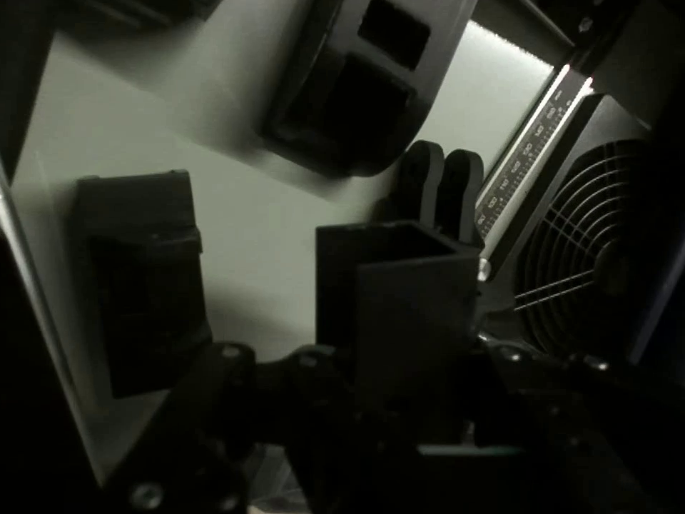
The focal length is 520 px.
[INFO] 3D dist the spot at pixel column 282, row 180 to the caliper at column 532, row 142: 11.8 cm
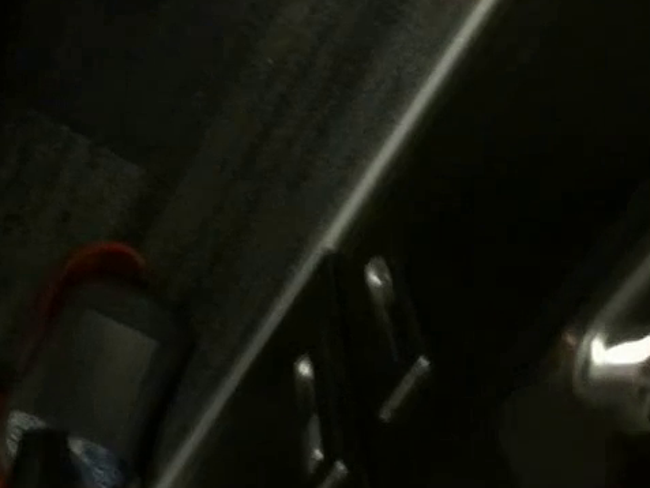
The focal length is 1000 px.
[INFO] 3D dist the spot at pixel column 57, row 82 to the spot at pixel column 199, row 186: 19.0 cm
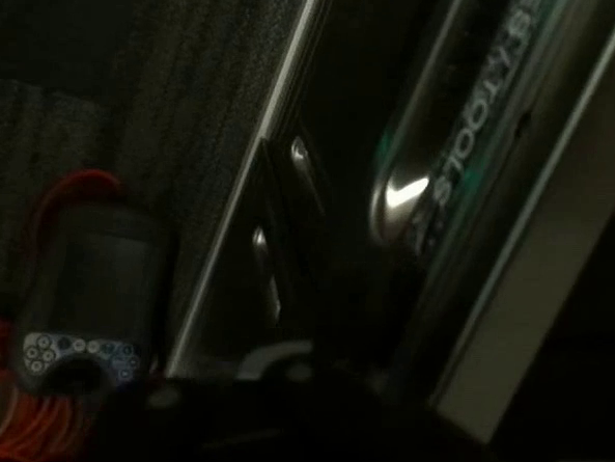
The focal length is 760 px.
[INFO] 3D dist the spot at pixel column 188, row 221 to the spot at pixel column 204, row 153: 10.7 cm
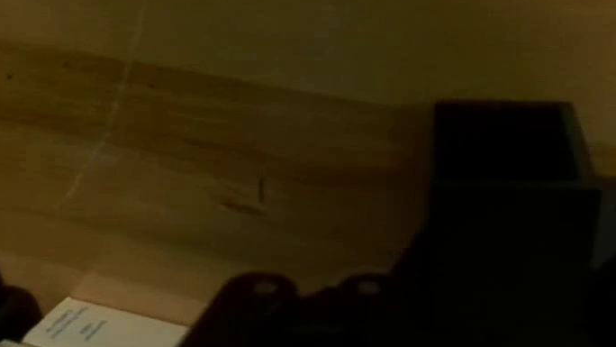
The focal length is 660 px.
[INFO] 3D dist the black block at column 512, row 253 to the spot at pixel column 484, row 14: 5.1 cm
